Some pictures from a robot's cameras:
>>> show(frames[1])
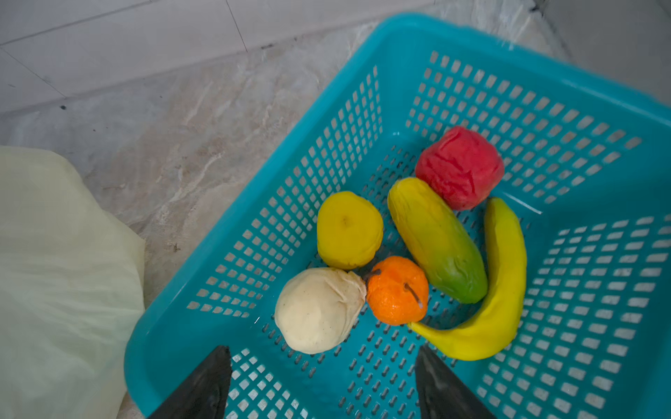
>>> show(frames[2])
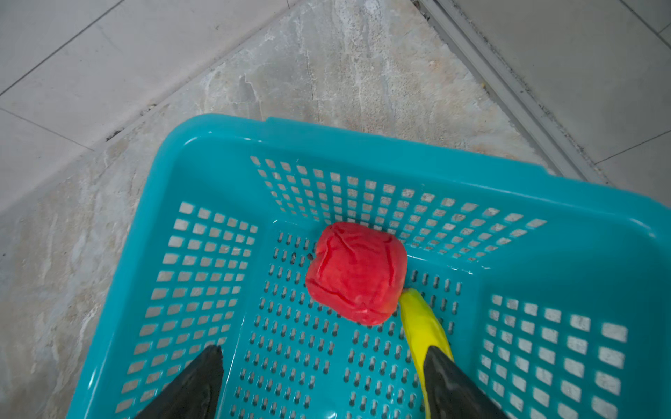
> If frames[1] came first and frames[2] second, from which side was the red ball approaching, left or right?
right
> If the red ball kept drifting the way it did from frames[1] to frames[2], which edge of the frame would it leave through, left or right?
left
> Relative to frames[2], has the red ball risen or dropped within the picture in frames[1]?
risen
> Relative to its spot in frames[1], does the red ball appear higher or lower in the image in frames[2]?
lower
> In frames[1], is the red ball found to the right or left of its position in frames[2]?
right
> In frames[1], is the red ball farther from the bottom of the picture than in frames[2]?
yes
